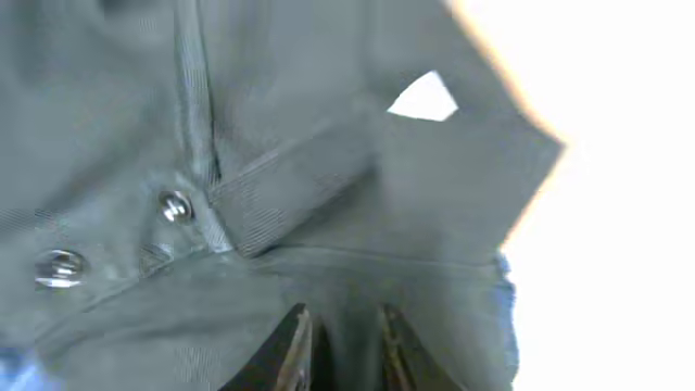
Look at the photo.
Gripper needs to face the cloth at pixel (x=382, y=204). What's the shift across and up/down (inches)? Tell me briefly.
Approximately 0.6 in to the right and 0.2 in up.
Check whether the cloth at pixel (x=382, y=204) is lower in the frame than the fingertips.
No.
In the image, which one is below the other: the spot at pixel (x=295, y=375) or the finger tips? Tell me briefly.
In the image, the spot at pixel (x=295, y=375) is below the finger tips.
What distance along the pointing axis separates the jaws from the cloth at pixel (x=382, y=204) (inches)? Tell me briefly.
2.2 in in the pointing direction.
